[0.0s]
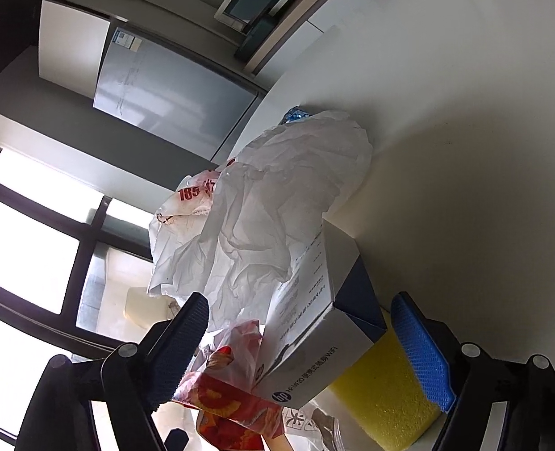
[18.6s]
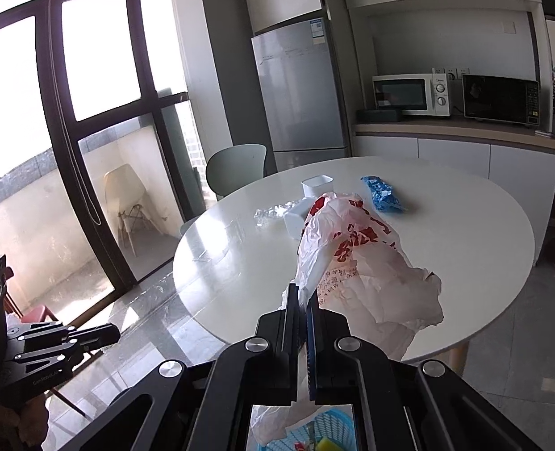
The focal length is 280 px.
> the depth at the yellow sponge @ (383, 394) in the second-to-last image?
108 mm
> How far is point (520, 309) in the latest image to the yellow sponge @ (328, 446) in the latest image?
1047 mm
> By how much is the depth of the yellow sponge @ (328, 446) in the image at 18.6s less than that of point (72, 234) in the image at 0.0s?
777 mm
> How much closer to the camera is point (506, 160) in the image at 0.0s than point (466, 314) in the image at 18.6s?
141 mm
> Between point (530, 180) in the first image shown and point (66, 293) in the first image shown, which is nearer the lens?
Point (530, 180) in the first image shown
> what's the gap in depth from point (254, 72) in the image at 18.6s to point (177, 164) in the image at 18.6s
269 mm
